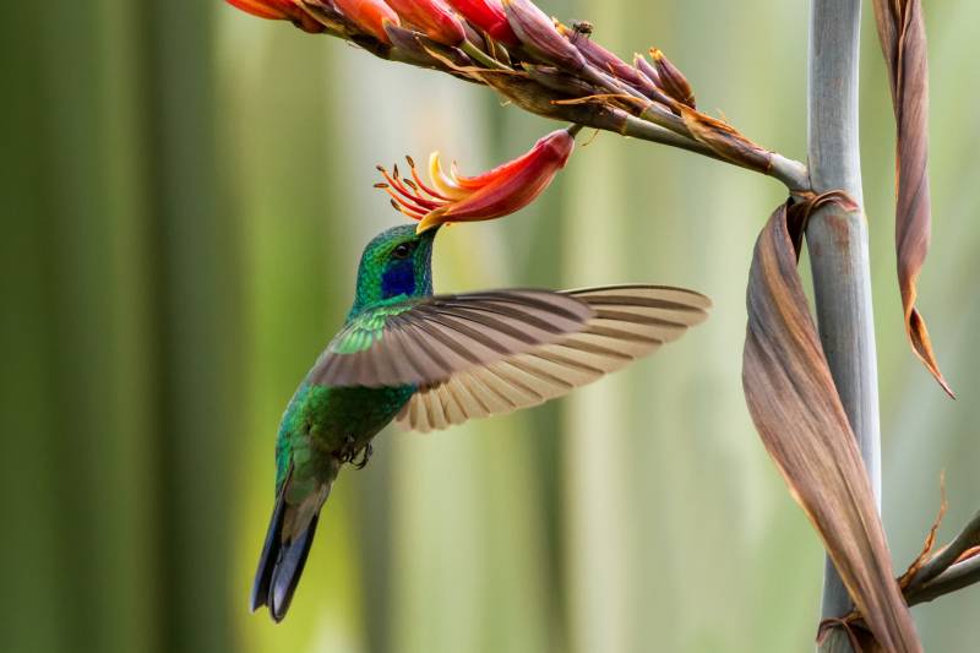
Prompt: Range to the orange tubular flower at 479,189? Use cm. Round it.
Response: It's roughly 22 centimeters from the lens.

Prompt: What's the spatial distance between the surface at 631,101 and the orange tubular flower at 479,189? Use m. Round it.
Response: Estimated: 0.04 meters.

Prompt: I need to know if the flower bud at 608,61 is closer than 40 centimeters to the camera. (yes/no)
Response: Yes

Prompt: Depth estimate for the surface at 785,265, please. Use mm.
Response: About 186 millimeters.

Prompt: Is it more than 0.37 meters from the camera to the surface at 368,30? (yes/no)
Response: No

